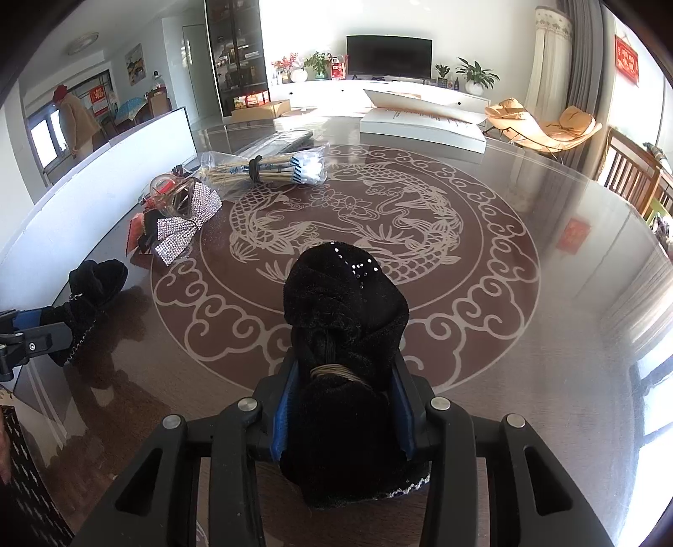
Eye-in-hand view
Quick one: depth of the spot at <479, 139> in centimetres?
30.8 cm
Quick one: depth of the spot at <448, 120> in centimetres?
36.2 cm
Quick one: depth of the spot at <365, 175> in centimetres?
25.9 cm
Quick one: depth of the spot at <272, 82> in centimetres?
225.6 cm
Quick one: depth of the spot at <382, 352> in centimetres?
10.2 cm
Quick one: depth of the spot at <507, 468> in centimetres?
4.7 cm
